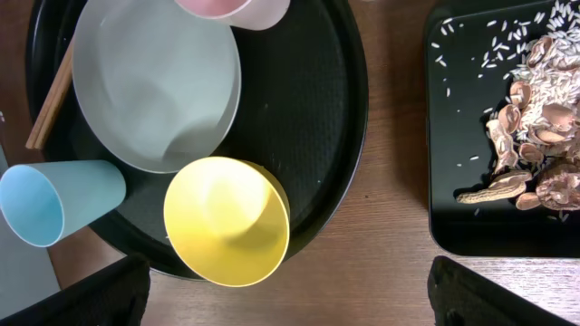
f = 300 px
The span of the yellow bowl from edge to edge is 12 cm.
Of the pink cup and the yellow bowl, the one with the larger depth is the yellow bowl.
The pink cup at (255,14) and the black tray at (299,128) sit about 10 cm from each other.
